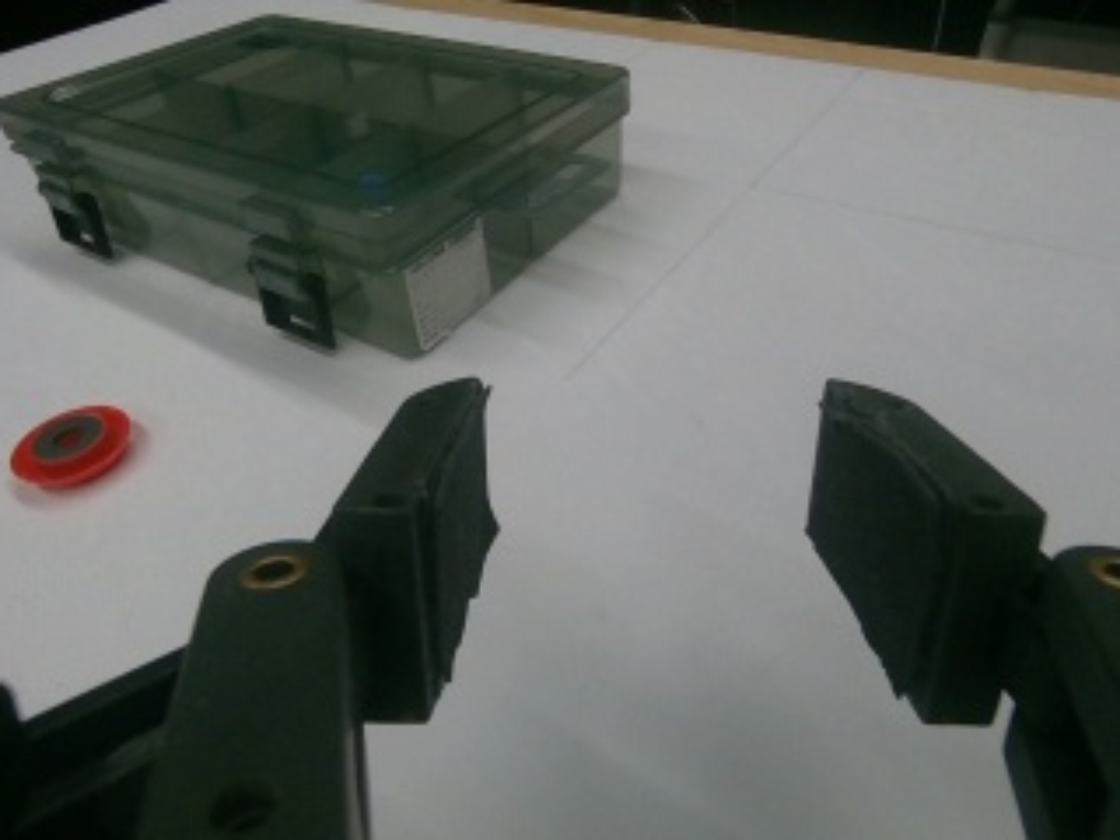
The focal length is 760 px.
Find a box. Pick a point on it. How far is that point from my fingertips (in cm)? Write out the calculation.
Where the fingertips would meet: at (650, 463), depth ≈ 11.2 cm
Box: at (386, 145), depth ≈ 25.1 cm
Forward = object depth - fingertip depth = 25.1 - 11.2 = 13.9 cm
Right of the fingertips ≈ -7.6 cm
Down from the fingertips ≈ -9.7 cm
Total distance = sqrt(forward^2 + right^2 + down^2) = sqrt(13.9^2 + (-7.6)^2 + (-9.7)^2) = 18.6 cm
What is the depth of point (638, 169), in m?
0.32
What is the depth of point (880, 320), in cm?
23.7
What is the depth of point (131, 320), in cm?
25.3
